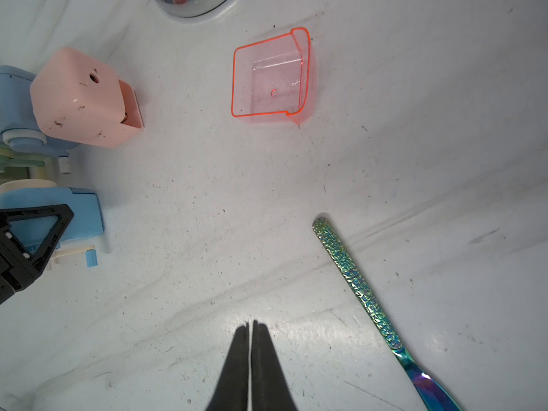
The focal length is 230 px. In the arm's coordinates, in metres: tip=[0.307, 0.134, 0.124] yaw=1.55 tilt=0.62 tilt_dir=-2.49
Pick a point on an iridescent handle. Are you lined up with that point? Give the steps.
Iridescent handle: pixel (323, 228)
Where the gripper would land if lowered straight down: (305, 270)
Gap right in the image ≈ 0.015 m
Gap up in the image ≈ 0.035 m
Image right, in the arm's axes = (cos(yaw), sin(yaw)) = (cos(1.55), sin(1.55)) = (0.021, 1.000)
Image up, in the arm's axes = (-sin(yaw), cos(yaw)) = (-1.000, 0.021)
Move = gap right × image right + gap up × image up = 0.015 × (0.021, 1.000) + 0.035 × (-1.000, 0.021) = (-0.035, 0.016) m
Goal = tip + move = (0.307, 0.134) + (-0.035, 0.016) = (0.272, 0.150) m
Length of the move = √((-0.035)² + 0.016²) = 0.038 m
Lined up (within 0.02 m)? 0.038 ≥ 0.02, so no
